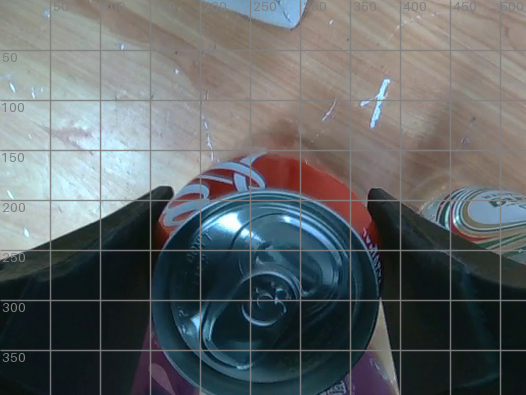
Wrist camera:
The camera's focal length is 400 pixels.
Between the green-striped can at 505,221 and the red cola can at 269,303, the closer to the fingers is the red cola can.
